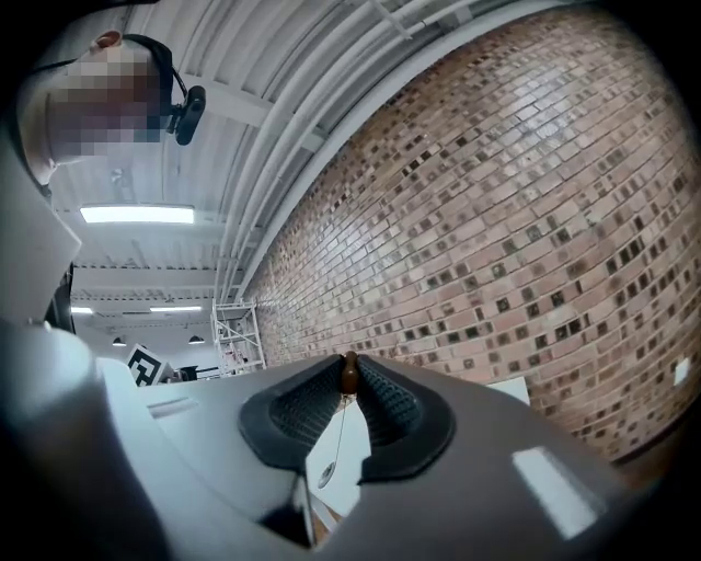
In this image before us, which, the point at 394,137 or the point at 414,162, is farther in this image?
the point at 394,137

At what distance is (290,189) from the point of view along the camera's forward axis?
5.205ft

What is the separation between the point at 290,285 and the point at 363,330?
2.946 feet

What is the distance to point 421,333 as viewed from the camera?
0.682 meters

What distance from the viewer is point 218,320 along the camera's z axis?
2.380m

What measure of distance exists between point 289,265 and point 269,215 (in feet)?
3.604

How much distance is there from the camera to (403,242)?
0.748m

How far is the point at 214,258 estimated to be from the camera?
261.8 cm

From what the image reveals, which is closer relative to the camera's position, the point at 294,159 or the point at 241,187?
the point at 241,187

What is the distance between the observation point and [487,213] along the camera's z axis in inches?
19.58

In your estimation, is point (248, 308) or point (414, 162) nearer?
point (414, 162)

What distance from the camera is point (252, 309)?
7.613 feet

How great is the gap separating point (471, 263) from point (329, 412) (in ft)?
2.203

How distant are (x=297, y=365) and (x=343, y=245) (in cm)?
96.8

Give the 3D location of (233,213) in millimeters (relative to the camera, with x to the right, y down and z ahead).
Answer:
(-1230, -661, 1452)

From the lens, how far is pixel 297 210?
4.769ft

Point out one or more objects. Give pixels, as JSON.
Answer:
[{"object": "bowl", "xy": [325, 473]}]

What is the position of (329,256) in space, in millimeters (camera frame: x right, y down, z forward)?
(-156, -134, 1116)
